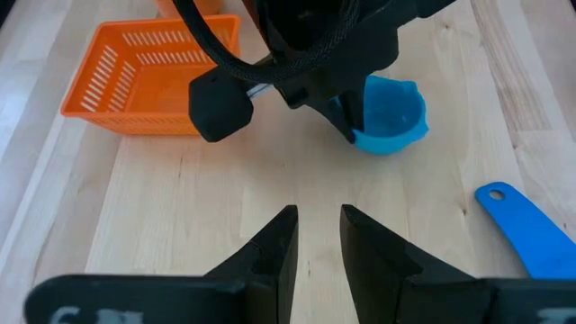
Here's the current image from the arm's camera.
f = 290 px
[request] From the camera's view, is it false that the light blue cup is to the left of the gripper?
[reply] yes
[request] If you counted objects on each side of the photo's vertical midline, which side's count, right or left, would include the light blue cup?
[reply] right
